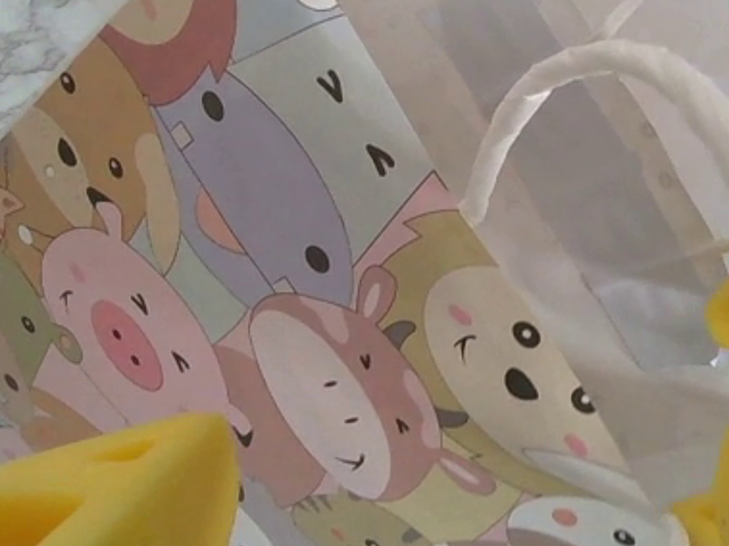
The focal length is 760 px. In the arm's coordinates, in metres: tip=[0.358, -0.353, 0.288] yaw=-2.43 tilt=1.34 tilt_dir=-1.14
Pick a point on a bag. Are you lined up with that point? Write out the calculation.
Bag: at (218, 225)
Where the gripper would land if it went straight down: left of the picture
Error right in the picture ≈ -0.014 m, after correcting for the viewing angle (in raw pixels, the point is right of the landing spot)
Error up in the picture ≈ 0.062 m
Picture right, in the arm's axes = (cos(yaw), sin(yaw)) = (cos(-2.43), sin(-2.43)) = (-0.757, -0.653)
Picture up, in the arm's axes = (-sin(yaw), cos(yaw)) = (0.653, -0.757)
Move = error right × picture right + error up × picture up = -0.014 × (-0.757, -0.653) + 0.062 × (0.653, -0.757) = (0.051, -0.038) m
Target = tip + move = (0.358, -0.353) + (0.051, -0.038) = (0.409, -0.391) m
Distance to move = √(0.051² + (-0.038)²) = 0.064 m
Lined up (within 0.02 m)? 0.064 ≥ 0.02, so no
